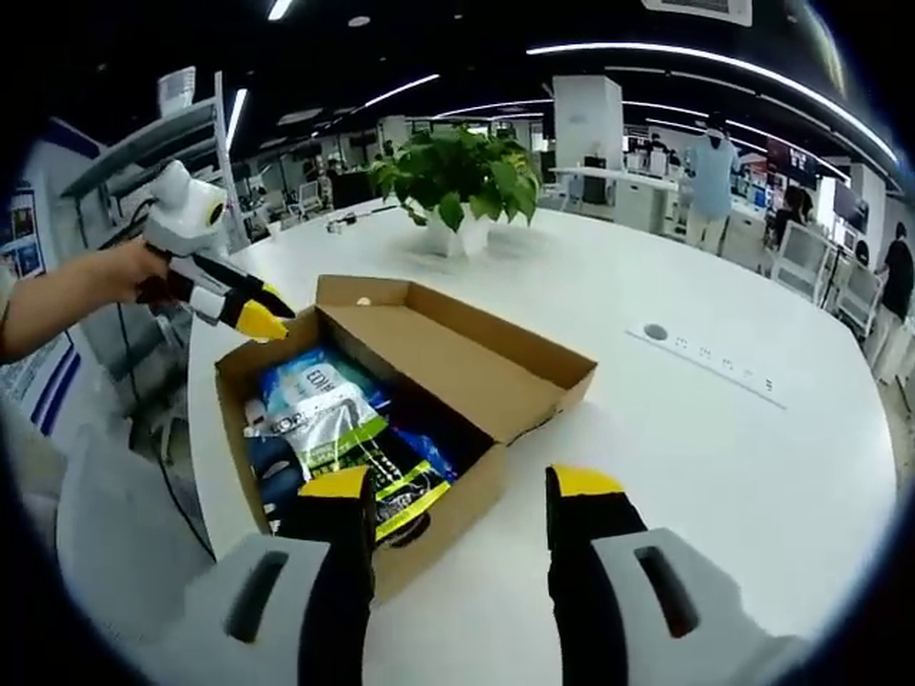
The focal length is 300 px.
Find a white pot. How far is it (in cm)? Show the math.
Location: (468, 242)
Edges: (426, 230), (488, 230)
Size in the image = 488 − 426 = 62 px
True size ≈ 14.0 cm
Distance = focal length × true size ÷ size in the image = 300 × 14.0 ÷ 62 = 67.7 cm
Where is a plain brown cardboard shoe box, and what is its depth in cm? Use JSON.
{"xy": [503, 379], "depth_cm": 29.2}
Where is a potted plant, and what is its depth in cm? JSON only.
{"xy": [465, 177], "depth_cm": 52.3}
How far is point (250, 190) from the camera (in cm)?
434.3
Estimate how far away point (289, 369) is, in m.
0.330
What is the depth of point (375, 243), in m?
0.836
